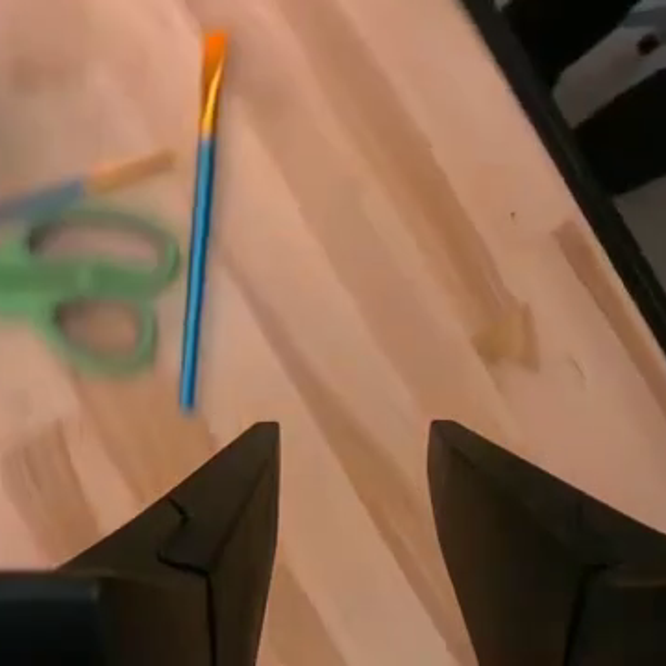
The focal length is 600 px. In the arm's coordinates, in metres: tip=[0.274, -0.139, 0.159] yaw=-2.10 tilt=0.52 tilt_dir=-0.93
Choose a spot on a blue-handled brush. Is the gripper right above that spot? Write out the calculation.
Blue-handled brush: at (198, 234)
Where the gripper would land: (246, 426)
Offset right in the image ≈ -0.023 m
Offset up in the image ≈ 0.089 m
Image right, in the arm's axes = (cos(yaw), sin(yaw)) = (cos(-2.10), sin(-2.10)) = (-0.505, -0.863)
Image up, in the arm's axes = (-sin(yaw), cos(yaw)) = (0.863, -0.505)
Move = offset right × image right + offset up × image up = -0.023 × (-0.505, -0.863) + 0.089 × (0.863, -0.505) = (0.088, -0.025) m
Target = tip + move = (0.274, -0.139) + (0.088, -0.025) = (0.362, -0.164) m
Distance to move = √(0.088² + (-0.025)²) = 0.091 m
Lined up (within 0.02 m)? 0.091 ≥ 0.02, so no
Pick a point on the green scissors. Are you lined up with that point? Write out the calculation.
Green scissors: at (76, 304)
Where the gripper would land: (246, 426)
Offset right in the image ≈ -0.076 m
Offset up in the image ≈ 0.055 m
Image right, in the arm's axes = (cos(yaw), sin(yaw)) = (cos(-2.10), sin(-2.10)) = (-0.505, -0.863)
Image up, in the arm's axes = (-sin(yaw), cos(yaw)) = (0.863, -0.505)
Move = offset right × image right + offset up × image up = -0.076 × (-0.505, -0.863) + 0.055 × (0.863, -0.505) = (0.086, 0.038) m
Target = tip + move = (0.274, -0.139) + (0.086, 0.038) = (0.360, -0.101) m
Distance to move = √(0.086² + 0.038²) = 0.094 m
Lined up (within 0.02 m)? 0.094 ≥ 0.02, so no
